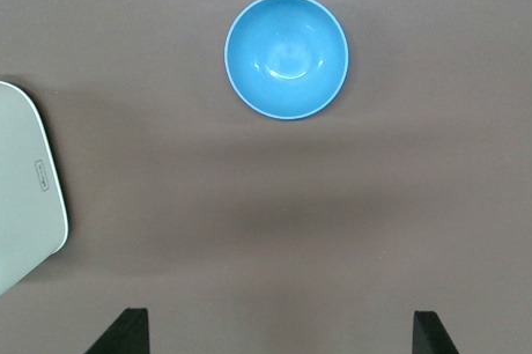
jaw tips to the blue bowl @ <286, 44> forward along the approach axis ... 37.4 centimetres.
